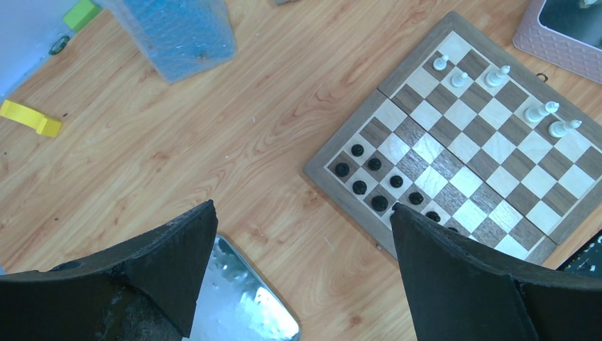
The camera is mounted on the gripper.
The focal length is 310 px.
From the jaws, how far left or right is the small cream chess pawn @ column 536, row 113? I need it in inches. Reply in plain English.
Answer:
To line the gripper up with the small cream chess pawn @ column 536, row 113, it needs to move 11.1 in to the right.
From the jaws, how far left or right is the brown-and-cream wooden chessboard @ column 505, row 179? I need it in inches. Reply in plain English.
Answer:
To line the gripper up with the brown-and-cream wooden chessboard @ column 505, row 179, it needs to move 9.6 in to the right.
how far ahead of the gripper tips is the brown-and-cream wooden chessboard @ column 505, row 179 along its axis
I need it in inches. Reply in plain English.
Answer:
Moving straight along its axis, the tool tip reaches the level of the brown-and-cream wooden chessboard @ column 505, row 179 after 5.9 in.
The small cream chess pawn @ column 536, row 113 — depth? I need it in inches. Reply in plain English.
Answer:
The depth at the small cream chess pawn @ column 536, row 113 is 14.6 in.
